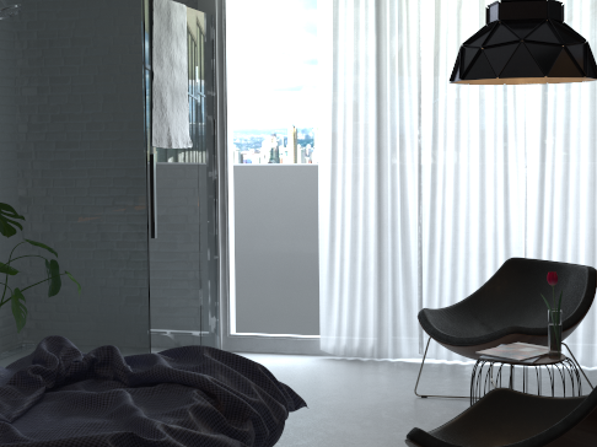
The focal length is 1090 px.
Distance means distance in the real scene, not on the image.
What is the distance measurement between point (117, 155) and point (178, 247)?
2.37 feet

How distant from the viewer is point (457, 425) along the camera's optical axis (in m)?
3.70

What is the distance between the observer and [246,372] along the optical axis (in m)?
3.63

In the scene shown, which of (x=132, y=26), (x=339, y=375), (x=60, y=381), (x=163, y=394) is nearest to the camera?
(x=163, y=394)

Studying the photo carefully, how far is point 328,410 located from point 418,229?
59.0 inches

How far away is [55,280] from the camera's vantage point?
542 centimetres

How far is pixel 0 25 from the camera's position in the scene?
18.8 ft

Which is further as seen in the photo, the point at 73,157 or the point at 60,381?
the point at 73,157

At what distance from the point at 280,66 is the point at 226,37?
1.26ft

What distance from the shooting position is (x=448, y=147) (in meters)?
6.39

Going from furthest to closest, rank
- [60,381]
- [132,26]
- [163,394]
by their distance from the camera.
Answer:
1. [132,26]
2. [60,381]
3. [163,394]

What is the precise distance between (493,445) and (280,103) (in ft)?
11.4

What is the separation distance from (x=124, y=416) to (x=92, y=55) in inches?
116

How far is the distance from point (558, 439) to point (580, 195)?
3.40 m

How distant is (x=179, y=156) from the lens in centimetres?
610

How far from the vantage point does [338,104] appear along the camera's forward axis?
649 centimetres

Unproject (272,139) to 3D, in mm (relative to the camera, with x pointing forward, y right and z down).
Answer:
(6732, -165, -523)

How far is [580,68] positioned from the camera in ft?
13.8

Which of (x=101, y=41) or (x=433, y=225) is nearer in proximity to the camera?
(x=101, y=41)

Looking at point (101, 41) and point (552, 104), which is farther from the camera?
point (552, 104)

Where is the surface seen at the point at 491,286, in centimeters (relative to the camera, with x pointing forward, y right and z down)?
(584, 104, 34)

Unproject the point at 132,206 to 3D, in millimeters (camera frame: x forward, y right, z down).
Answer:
(5640, -868, -87)

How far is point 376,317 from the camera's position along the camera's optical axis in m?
6.54
